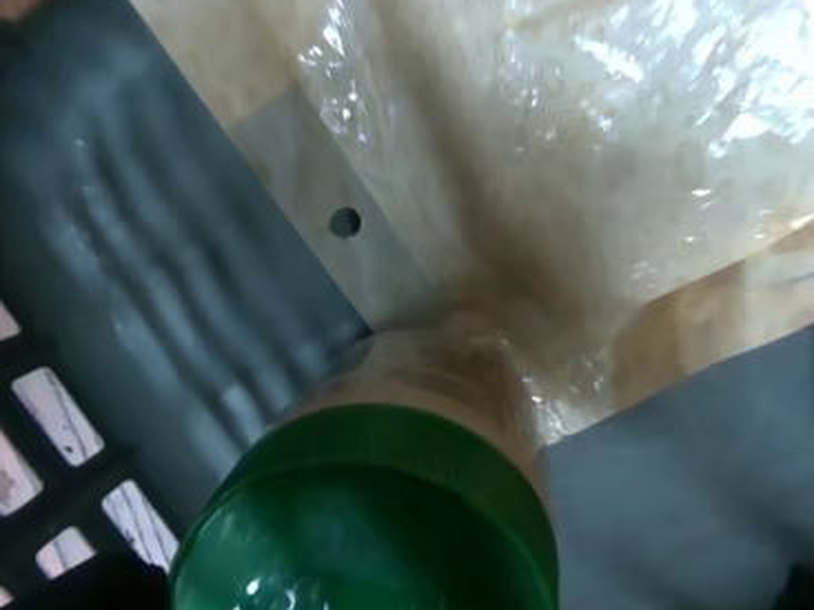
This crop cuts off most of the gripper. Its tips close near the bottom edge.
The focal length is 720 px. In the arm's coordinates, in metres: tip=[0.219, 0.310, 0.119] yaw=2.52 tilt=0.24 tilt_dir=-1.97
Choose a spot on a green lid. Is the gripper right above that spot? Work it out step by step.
Green lid: pixel (364, 582)
Going straight down, the gripper lands at: (463, 547)
Gap right in the picture ≈ -0.015 m
Gap up in the picture ≈ -0.006 m
Picture right, in the arm's axes = (cos(yaw), sin(yaw)) = (cos(2.52), sin(2.52)) = (-0.813, 0.582)
Picture up, in the arm's axes = (-sin(yaw), cos(yaw)) = (-0.582, -0.813)
Move = gap right × picture right + gap up × picture up = -0.015 × (-0.813, 0.582) + (-0.006) × (-0.582, -0.813) = (0.016, -0.004) m
Target = tip + move = (0.219, 0.310) + (0.016, -0.004) = (0.235, 0.306) m
Distance to move = √(0.016² + (-0.004)²) = 0.016 m
Lined up (within 0.02 m)? 0.016 < 0.02, so yes
